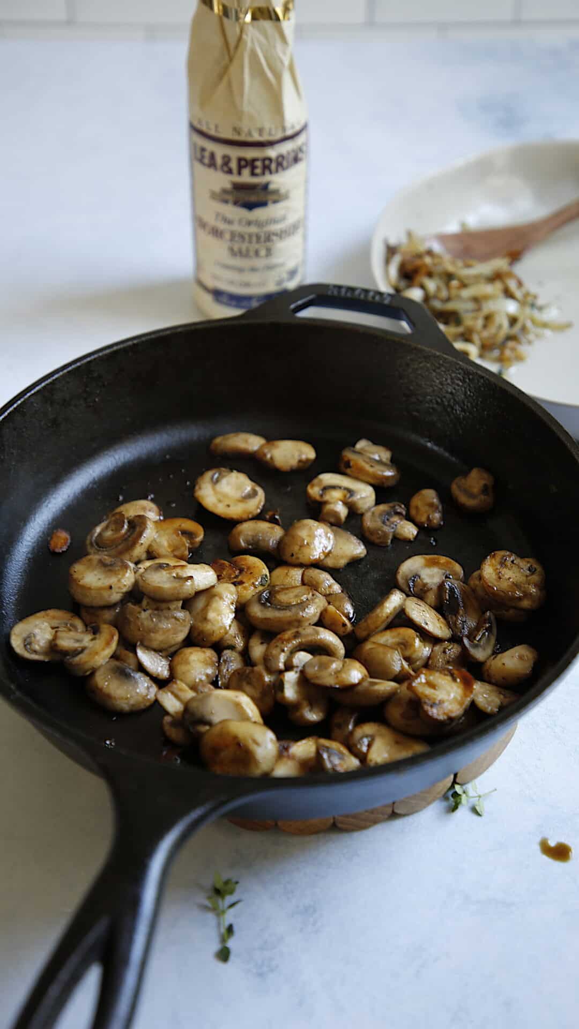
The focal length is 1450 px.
Q1. Is the bottle label small enough across to fit a 1 inch opening? (yes/no)
A1. no

Q2. Measure the straight-line distance from the fresh thyme sprig at (222, 912) to the bottle label at (247, 214). I need it in inches. No need to be exact. Write numbers in words.
A2. sixteen inches

Q3. Which is the far one, the fresh thyme sprig at (222, 912) or the bottle label?
A3. the bottle label

Q4. What is the longest measurement of the bottle label (inches)? No need to be exact. Write numbers in words.
A4. four inches

Q5. Report the depth value at the wooden trivet. I need it in inches. No need to be exact. Write numbers in words.
A5. twenty-five inches

